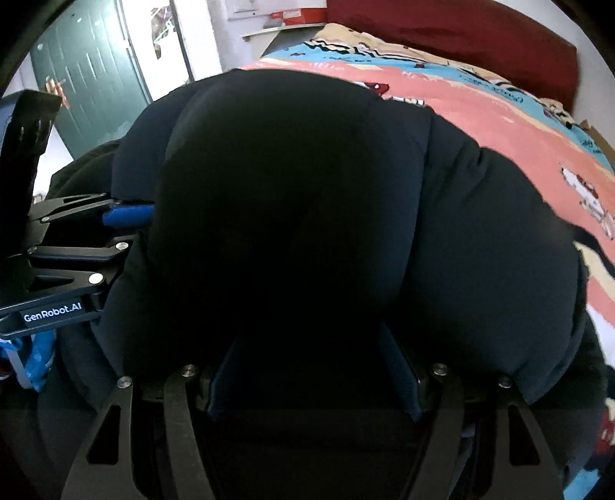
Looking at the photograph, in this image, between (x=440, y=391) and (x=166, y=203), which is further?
(x=166, y=203)

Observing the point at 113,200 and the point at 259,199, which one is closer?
the point at 259,199

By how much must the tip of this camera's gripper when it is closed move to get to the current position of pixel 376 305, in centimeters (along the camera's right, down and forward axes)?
(2.6, -1.8, -3.2)

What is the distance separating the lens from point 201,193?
90 millimetres

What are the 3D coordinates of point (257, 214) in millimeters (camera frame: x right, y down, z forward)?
(-22, -19, 91)

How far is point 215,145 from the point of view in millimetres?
89

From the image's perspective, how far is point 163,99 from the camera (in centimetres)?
12.5

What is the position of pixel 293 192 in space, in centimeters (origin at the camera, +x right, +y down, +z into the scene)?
(-0.7, -2.7, 8.9)

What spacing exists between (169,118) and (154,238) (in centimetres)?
9.5

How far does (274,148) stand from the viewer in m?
0.09

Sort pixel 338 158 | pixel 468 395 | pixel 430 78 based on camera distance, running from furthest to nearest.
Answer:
pixel 430 78
pixel 338 158
pixel 468 395

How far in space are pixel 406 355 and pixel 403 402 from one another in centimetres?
1.9

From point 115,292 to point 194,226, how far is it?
0.165 ft

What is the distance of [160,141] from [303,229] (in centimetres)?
12.5

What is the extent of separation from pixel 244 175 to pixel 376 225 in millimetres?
56

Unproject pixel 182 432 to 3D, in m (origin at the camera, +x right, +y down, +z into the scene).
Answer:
(-0.033, 0.043, 0.041)

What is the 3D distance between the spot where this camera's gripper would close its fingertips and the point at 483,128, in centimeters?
44.7

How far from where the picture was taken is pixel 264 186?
0.09m

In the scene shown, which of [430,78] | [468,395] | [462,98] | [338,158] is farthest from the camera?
[430,78]

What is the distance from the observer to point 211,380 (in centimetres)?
6.5

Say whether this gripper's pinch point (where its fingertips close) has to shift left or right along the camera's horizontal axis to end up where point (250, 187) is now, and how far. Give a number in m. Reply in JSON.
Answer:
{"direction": "left", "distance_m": 0.026}

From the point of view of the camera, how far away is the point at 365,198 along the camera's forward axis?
86 millimetres

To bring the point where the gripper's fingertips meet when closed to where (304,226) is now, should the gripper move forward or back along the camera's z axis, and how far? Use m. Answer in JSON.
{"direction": "back", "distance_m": 0.039}

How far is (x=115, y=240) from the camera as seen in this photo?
0.320ft

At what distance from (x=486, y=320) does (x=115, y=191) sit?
0.771 ft

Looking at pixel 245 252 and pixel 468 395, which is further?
pixel 245 252

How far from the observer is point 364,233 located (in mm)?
88
